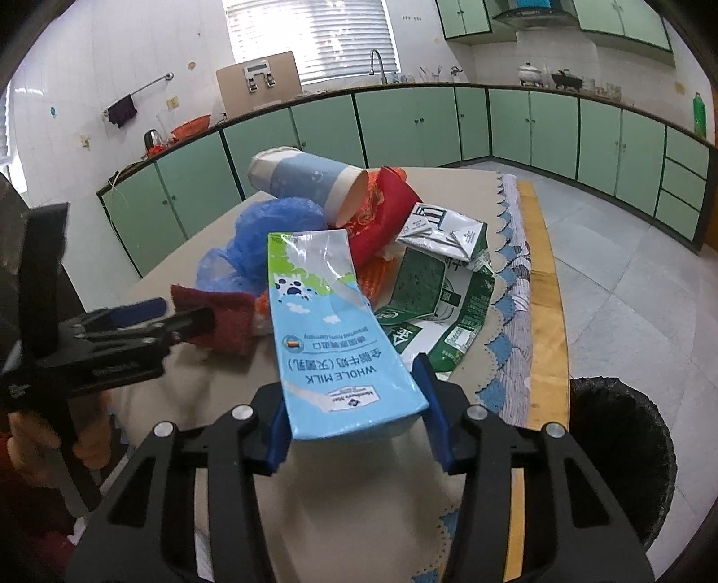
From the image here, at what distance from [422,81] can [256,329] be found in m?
2.848

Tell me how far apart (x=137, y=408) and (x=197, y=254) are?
10.91 inches

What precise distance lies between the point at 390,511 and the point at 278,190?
0.212m

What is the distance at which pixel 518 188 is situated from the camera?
36.9cm

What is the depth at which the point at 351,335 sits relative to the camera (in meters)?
0.116

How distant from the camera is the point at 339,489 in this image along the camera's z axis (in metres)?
0.112

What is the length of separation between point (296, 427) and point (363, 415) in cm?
2.2

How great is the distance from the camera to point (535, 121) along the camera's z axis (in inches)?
61.87

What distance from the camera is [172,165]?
123.0 centimetres

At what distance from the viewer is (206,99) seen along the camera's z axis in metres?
1.436

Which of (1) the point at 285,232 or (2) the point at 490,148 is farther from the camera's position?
(2) the point at 490,148

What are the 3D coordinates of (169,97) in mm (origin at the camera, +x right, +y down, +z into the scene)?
(-1435, -1463, 1278)

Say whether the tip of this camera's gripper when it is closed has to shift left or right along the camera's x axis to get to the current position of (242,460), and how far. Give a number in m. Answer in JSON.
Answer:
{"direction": "left", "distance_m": 0.032}

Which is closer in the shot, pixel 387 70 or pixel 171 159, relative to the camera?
pixel 171 159

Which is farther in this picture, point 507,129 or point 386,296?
point 507,129

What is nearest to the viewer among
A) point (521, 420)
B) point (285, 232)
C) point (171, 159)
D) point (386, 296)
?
point (521, 420)

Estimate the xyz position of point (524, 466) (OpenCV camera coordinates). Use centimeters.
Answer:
(5.1, 5.4, 6.1)

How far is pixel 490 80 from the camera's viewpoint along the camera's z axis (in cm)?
207.6

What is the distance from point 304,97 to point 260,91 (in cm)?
35.1

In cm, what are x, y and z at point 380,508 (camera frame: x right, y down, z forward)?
(0.9, 10.3, 10.1)

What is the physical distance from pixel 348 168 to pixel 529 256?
17.9cm

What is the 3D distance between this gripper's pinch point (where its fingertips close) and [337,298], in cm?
3.6

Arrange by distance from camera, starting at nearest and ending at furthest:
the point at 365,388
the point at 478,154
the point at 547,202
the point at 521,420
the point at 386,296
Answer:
the point at 365,388
the point at 521,420
the point at 386,296
the point at 547,202
the point at 478,154

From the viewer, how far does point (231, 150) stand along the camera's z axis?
53.78 inches

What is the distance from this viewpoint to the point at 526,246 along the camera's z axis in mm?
229

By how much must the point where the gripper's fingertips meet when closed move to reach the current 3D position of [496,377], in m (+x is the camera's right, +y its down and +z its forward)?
(0.079, 0.013, 0.013)

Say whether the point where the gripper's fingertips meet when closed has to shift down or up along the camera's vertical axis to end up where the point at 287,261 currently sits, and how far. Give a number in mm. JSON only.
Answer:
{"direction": "up", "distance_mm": 53}
